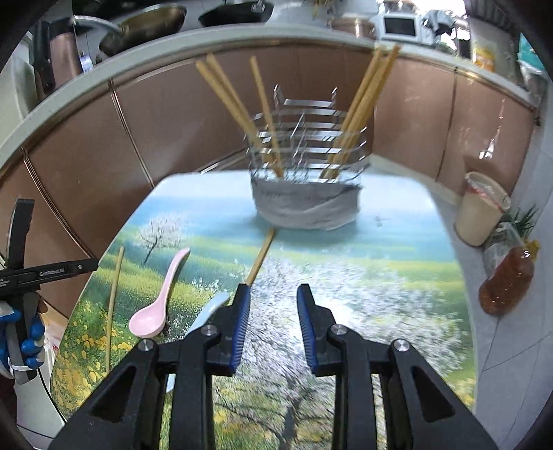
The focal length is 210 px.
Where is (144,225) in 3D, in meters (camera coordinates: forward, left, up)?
(0.360, 0.251, 0.016)

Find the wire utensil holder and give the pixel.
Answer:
(303, 145)

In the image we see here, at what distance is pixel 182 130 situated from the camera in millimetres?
450

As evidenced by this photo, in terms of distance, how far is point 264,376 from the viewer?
17.3 centimetres

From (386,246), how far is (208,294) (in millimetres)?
237

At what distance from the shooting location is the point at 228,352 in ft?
0.219

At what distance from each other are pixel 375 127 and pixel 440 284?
1146 mm

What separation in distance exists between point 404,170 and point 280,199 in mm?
1148

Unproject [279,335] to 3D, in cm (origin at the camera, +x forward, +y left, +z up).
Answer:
(20.1, -0.6, -10.4)

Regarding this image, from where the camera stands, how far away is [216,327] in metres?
0.077

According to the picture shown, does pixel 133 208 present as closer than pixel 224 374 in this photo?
No

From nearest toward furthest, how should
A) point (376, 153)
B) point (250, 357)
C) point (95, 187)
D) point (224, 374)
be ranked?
point (224, 374) → point (250, 357) → point (95, 187) → point (376, 153)

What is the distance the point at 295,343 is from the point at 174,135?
1.662 feet

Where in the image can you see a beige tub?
[480,207]

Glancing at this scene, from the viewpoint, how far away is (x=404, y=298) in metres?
0.202

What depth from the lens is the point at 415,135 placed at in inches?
33.53

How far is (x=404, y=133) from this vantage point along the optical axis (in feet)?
2.973

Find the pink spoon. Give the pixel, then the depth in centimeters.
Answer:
[161,298], 23.4 centimeters

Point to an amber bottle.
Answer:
(504, 280)

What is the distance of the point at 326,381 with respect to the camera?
160mm

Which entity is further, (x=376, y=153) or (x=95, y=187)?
(x=376, y=153)
